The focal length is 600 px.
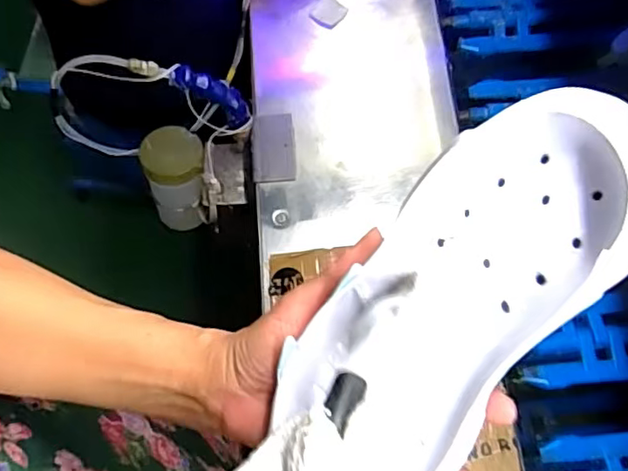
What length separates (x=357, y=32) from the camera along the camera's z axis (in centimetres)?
74.8

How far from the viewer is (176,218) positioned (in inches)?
30.44

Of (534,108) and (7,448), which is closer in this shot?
(534,108)

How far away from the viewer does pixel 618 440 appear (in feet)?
1.99

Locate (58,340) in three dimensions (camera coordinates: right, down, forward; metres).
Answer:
(-0.138, 0.057, 0.323)

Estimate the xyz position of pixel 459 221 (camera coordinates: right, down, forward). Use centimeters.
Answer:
(6.2, -0.6, 25.6)

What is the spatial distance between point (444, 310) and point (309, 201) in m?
0.42

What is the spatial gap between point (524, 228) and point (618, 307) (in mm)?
486

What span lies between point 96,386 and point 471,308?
0.21 m

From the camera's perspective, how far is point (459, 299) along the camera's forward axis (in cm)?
25.8

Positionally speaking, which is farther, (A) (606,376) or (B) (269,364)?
(A) (606,376)

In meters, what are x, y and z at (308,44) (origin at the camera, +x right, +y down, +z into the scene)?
(-0.007, -0.239, 0.751)

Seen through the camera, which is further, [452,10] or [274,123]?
[452,10]

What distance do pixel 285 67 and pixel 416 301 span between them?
54.0 centimetres

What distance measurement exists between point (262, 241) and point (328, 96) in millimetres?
198

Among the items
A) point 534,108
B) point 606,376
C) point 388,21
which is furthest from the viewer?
point 388,21

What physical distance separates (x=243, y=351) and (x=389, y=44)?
0.53m

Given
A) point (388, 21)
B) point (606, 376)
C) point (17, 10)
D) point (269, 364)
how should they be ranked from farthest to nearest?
point (17, 10) > point (388, 21) > point (606, 376) > point (269, 364)

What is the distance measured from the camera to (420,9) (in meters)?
0.75

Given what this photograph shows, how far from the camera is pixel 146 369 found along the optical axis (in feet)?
1.06

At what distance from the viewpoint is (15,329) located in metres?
0.32

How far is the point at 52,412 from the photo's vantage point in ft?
1.34

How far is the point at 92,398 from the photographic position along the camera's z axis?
334mm
